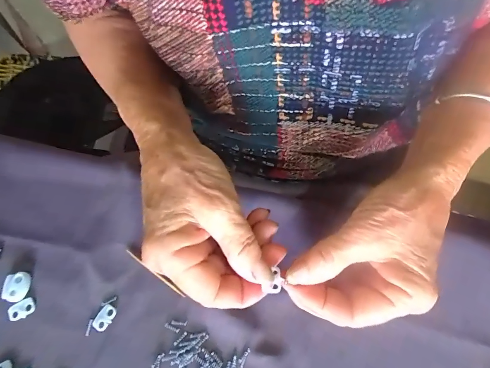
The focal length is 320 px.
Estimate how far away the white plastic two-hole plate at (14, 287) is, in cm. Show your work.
Edges: (17, 272), (17, 302)
Actual size ≈ 2.3 cm
Apparent size = 302 - 272 = 30 px
Depth = focal length × actual size / apparent size = 320 × 2.3 / 30 = 24.5 cm
